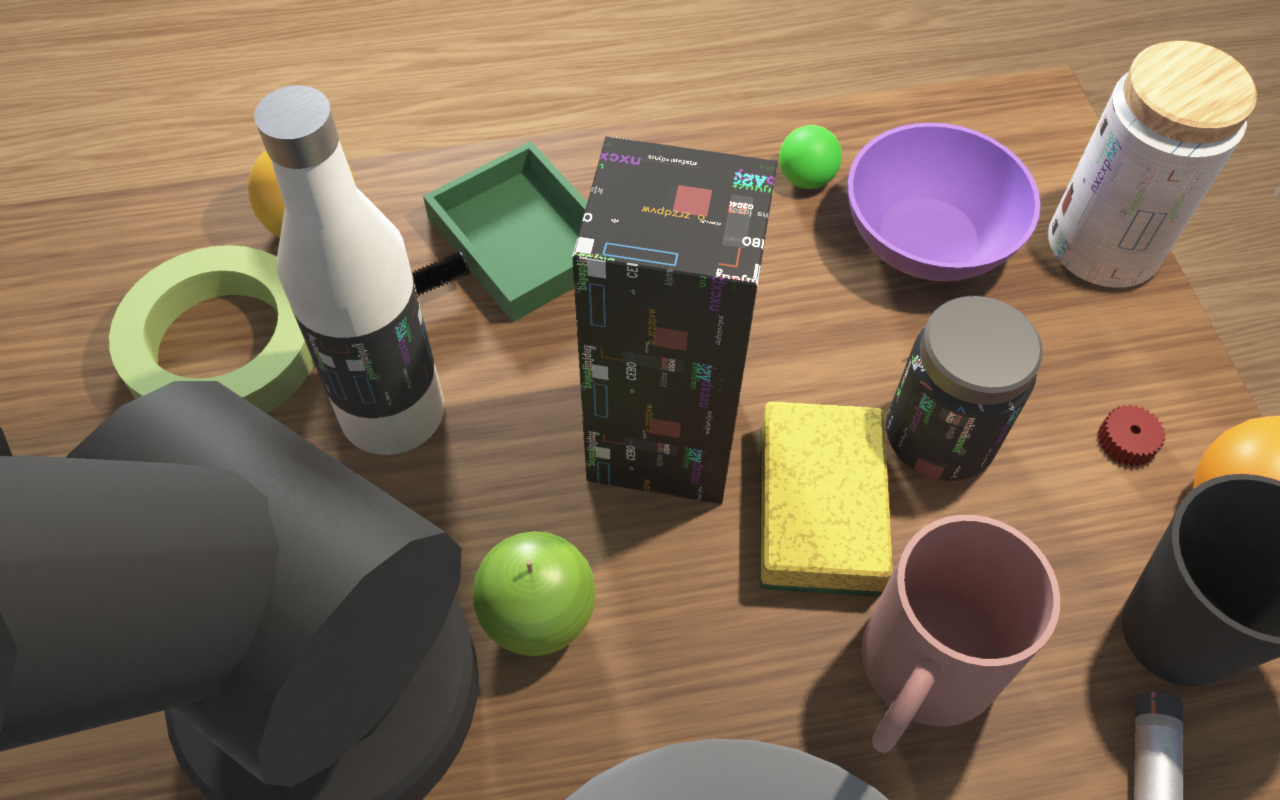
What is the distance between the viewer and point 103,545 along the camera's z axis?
12.59 inches

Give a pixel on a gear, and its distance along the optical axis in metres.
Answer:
[1131, 435], 0.640 metres

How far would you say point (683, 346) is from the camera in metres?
0.508

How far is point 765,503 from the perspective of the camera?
1.969ft

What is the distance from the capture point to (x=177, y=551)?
347 millimetres

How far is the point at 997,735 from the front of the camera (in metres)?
0.566

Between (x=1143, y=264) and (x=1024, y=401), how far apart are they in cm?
17.2

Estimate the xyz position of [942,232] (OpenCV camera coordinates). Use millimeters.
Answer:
(191, -106, 728)

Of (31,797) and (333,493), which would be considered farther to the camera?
(31,797)

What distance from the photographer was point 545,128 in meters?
1.825

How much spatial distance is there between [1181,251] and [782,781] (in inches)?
56.67

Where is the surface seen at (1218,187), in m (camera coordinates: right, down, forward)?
(0.892, -0.327, 1.774)

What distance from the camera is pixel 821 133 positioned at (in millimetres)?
723

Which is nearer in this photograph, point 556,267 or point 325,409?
point 325,409

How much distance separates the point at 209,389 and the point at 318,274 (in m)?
0.084

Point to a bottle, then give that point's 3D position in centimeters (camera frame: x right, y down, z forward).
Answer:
[348,282], at (-13.2, -5.3, 52.0)

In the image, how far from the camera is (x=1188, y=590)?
19.94 inches

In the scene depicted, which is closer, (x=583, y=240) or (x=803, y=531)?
(x=583, y=240)

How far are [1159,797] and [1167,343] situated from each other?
279 mm
